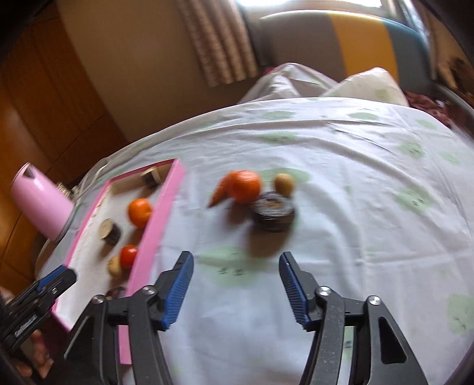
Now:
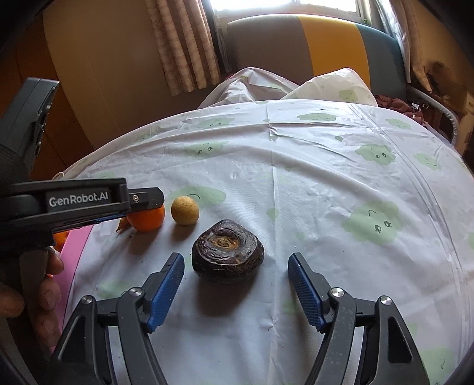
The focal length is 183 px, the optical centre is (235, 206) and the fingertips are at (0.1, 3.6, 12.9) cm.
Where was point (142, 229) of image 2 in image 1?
[241, 202]
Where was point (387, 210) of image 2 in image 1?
[420, 192]
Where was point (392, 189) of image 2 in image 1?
[423, 178]
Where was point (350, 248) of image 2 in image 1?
[400, 214]
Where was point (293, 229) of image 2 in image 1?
[364, 200]
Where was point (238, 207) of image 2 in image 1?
[322, 184]
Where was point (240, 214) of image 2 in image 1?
[325, 189]
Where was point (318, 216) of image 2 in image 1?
[378, 193]
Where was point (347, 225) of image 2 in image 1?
[397, 199]
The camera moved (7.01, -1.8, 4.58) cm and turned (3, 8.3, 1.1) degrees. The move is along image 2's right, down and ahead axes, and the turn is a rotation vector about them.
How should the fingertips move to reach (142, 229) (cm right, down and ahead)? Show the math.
In image 1: (241, 202)
Lens distortion: too large to triangulate
Depth by eye ≈ 15.2 cm
Right of the camera ≈ -8.6 cm
Down from the camera ≈ 2.2 cm
Offset = (right, down, depth) − fingertips = (-8.6, 2.2, 15.2) − (0.1, 3.6, 12.9) = (-8.7, -1.4, 2.3) cm
If I closed now, would that point be between the fingertips? no
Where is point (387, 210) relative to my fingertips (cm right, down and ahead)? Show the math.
In image 1: (420, 192)
Lens distortion: too large to triangulate
Depth by eye ≈ 12.4 cm
Right of the camera ≈ 13.9 cm
Down from the camera ≈ 0.4 cm
Offset = (right, down, depth) − fingertips = (13.9, 0.4, 12.4) − (0.1, 3.6, 12.9) = (13.8, -3.2, -0.5) cm
If I closed now, would that point be between the fingertips? no
